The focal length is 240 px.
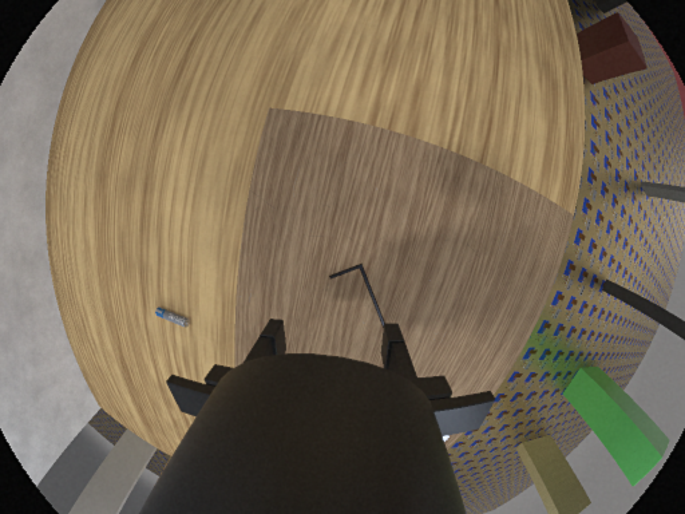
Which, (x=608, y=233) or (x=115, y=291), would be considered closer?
(x=115, y=291)

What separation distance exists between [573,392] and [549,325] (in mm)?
899

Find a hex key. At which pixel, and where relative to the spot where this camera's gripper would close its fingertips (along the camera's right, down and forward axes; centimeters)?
(367, 284), offset (2.5, -2.4, 6.2)

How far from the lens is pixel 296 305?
0.202m

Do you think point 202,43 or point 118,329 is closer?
point 202,43

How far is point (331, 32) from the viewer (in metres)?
0.140

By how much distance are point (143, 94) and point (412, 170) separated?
0.292 metres

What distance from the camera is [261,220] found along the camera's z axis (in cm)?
18.3

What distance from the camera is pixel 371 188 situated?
0.575 ft

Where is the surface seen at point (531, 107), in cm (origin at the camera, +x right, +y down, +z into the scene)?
(18.5, -14.6, 14.7)

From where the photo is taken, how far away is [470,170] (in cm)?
16.8

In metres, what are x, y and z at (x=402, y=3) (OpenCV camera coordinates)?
(0.056, -0.238, 0.126)

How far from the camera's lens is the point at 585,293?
83.5cm

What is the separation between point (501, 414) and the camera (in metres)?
1.059

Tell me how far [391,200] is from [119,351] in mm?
443

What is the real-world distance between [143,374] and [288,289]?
309 millimetres

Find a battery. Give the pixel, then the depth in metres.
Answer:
[173,317], 0.203 metres

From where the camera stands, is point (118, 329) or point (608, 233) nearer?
point (118, 329)

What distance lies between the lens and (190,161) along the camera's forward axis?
0.171 m
